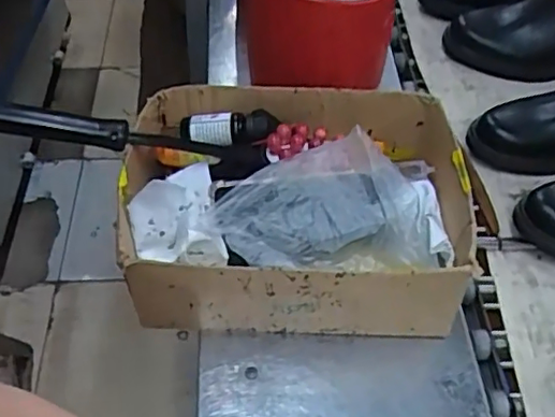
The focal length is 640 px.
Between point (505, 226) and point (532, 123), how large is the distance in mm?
113

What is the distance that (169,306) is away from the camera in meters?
0.51

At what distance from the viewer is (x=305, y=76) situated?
0.58m

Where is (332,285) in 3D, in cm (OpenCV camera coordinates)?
(4.0, 5.6, 47.2)

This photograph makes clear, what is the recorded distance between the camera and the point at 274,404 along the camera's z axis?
50.9cm

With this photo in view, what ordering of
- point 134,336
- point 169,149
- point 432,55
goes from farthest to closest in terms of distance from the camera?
point 134,336, point 432,55, point 169,149

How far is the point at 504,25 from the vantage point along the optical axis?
801 mm

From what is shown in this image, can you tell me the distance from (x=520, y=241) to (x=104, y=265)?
1000mm

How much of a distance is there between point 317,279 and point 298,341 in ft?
0.33

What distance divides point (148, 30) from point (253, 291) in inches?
40.73

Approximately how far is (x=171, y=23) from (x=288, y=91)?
79.5 cm

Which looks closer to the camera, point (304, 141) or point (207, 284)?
point (207, 284)

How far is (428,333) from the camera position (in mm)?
543

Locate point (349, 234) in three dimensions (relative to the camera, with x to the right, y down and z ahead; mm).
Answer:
(57, 21, 514)

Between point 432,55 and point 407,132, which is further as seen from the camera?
point 432,55

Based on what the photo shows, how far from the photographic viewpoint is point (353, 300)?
19.41 inches

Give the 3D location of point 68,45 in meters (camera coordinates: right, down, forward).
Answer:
(-0.631, -0.490, 1.911)

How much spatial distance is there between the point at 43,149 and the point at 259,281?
1241mm

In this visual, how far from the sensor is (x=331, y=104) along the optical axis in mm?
596

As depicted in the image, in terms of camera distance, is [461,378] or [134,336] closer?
[461,378]

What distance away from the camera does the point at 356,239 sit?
20.34 inches

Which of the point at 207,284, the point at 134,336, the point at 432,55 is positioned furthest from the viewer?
the point at 134,336

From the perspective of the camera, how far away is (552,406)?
21.28 inches
